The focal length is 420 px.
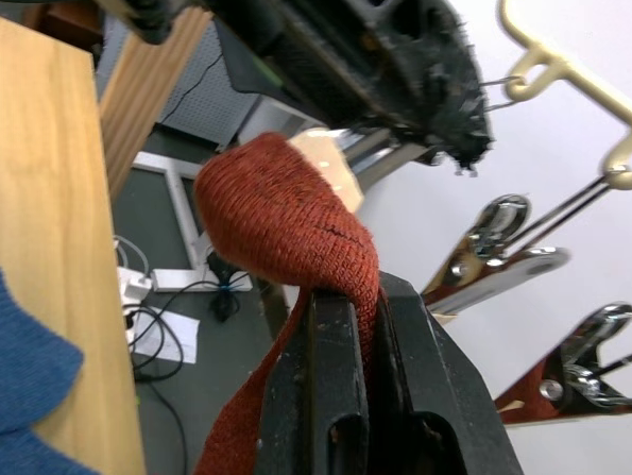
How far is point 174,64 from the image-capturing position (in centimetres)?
39.2

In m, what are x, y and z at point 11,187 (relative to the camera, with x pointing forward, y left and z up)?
(0.292, 0.216, 0.035)

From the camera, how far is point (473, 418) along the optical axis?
0.06m

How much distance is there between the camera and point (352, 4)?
0.09m

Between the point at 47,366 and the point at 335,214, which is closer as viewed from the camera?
the point at 335,214

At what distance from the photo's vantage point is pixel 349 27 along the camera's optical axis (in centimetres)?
9.2

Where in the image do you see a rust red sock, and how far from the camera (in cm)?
[285, 216], 8.2 cm

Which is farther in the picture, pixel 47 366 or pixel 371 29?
pixel 47 366

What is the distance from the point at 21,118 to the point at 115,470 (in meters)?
0.28

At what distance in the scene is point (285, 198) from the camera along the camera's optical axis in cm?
8.5

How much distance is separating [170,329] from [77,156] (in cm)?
71.5

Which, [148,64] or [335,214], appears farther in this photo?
[148,64]

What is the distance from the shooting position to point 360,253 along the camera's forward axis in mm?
80

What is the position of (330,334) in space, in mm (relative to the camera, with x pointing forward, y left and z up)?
(68, -2, -16)

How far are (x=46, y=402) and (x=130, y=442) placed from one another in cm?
5.0

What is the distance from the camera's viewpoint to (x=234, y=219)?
84 mm

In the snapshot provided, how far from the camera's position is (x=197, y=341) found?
103.4 cm

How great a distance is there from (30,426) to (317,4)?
0.768 ft
